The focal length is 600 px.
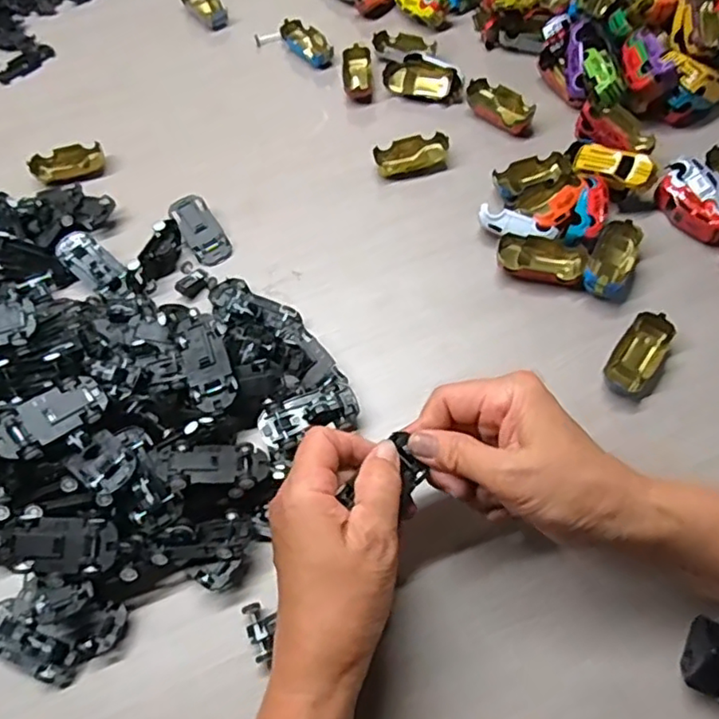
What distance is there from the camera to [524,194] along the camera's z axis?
0.48 m

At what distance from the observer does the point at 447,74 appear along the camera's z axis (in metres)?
0.55

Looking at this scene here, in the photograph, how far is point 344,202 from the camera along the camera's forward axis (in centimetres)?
51.9

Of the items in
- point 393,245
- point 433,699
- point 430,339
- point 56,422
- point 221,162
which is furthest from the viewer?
point 221,162

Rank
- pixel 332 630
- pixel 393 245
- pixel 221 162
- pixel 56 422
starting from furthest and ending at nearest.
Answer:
pixel 221 162 → pixel 393 245 → pixel 56 422 → pixel 332 630

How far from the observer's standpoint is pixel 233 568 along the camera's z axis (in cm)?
35.7

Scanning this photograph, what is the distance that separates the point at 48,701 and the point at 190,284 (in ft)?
0.92

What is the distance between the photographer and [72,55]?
2.088ft

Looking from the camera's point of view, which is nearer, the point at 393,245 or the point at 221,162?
the point at 393,245

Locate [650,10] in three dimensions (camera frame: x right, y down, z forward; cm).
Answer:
(26.1, -31.3, 53.1)

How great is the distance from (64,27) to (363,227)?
435 millimetres

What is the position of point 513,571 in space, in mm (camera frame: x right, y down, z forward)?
(90, 124, 352)

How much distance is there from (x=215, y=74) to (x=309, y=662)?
550mm

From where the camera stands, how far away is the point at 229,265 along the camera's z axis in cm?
48.1

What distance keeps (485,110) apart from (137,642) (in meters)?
0.49

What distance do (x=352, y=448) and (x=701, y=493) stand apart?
17.8cm

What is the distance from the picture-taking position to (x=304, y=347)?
0.42 m

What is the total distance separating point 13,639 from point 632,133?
56.9cm

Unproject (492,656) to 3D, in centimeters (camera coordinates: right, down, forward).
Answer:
(7.4, 16.5, 33.7)

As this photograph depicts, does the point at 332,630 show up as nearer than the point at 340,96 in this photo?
Yes

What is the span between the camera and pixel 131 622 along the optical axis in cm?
36.1

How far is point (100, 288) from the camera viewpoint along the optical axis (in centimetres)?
47.6
